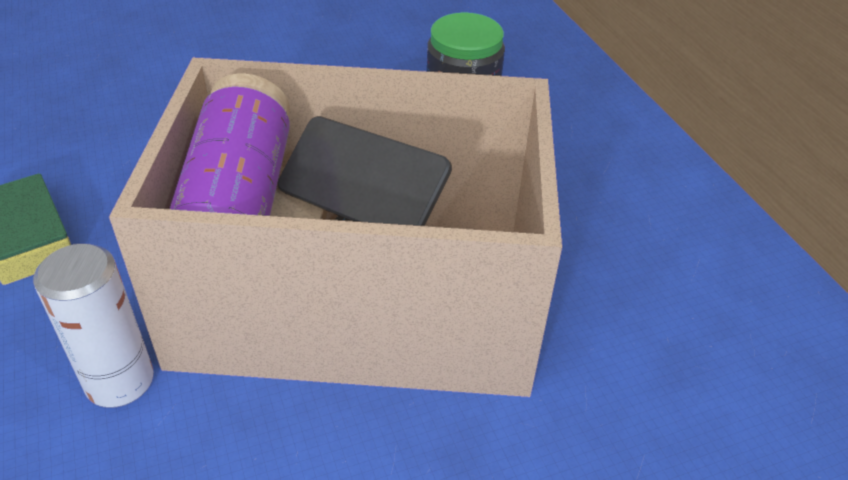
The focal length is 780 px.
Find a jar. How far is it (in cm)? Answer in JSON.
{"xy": [236, 149], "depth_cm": 56.9}
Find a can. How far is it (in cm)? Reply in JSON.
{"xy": [95, 323], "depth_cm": 54.3}
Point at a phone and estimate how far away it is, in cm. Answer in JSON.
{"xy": [364, 175], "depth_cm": 60.0}
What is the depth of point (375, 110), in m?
0.676
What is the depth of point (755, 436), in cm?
61.1
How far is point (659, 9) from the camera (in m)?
3.028
